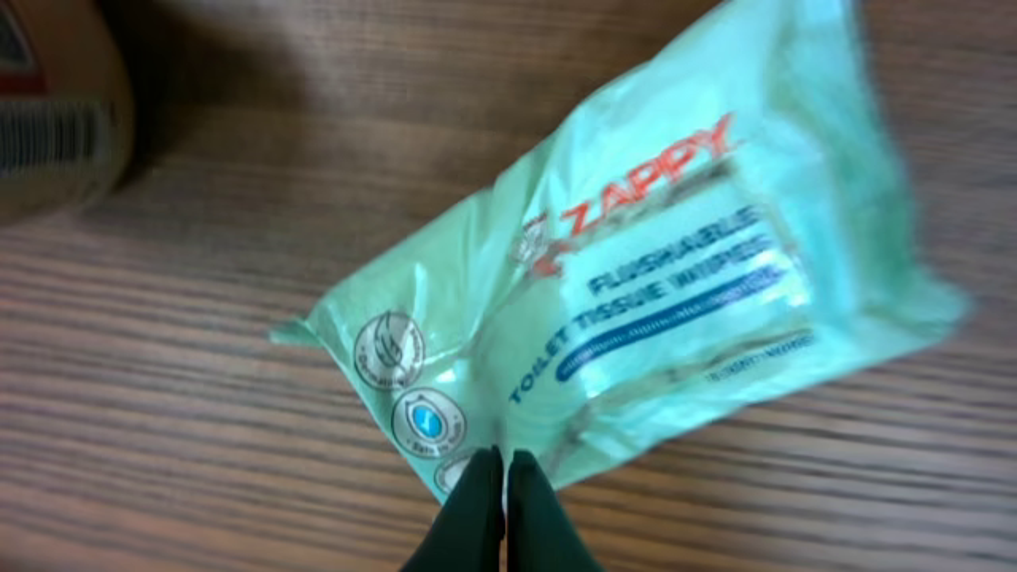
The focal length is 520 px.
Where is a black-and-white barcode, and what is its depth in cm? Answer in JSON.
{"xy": [51, 129], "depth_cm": 10.5}
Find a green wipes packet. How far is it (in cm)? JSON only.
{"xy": [676, 272], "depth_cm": 11.4}
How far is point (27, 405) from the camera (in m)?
0.171
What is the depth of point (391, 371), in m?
0.132
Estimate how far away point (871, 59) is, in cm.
10.4
